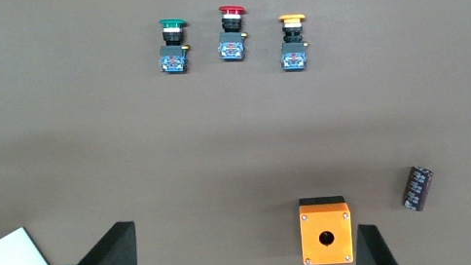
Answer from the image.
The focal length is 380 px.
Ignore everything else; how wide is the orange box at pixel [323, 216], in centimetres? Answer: 7
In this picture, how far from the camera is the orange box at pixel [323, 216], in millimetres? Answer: 535
